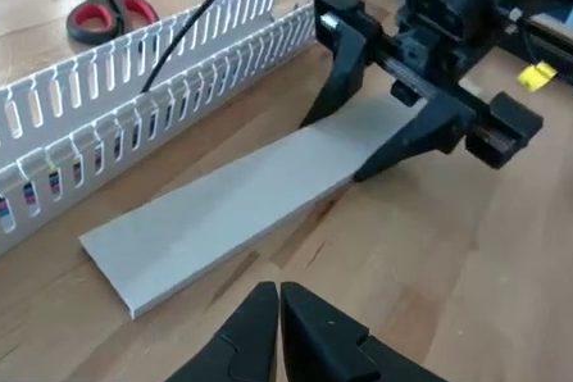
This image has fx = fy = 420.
the white strip at pixel (160, 245) along-axis offset from the jaw tips = 116 millimetres
the scissors alignment move from the tool axis = 110 millimetres to the left, 105 millimetres up
the white strip at pixel (160, 245) horizontal offset from tool tip = 52 millimetres to the left
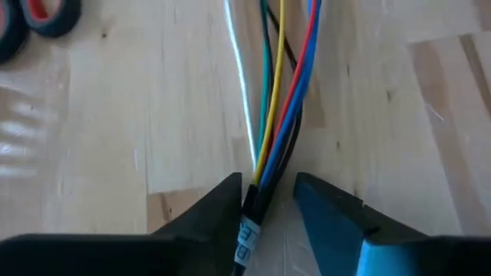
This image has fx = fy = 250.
the scissors along-axis offset from the jaw tips = 46 millimetres
the scissors alignment move from the tool axis = 126 millimetres to the left, 73 millimetres up
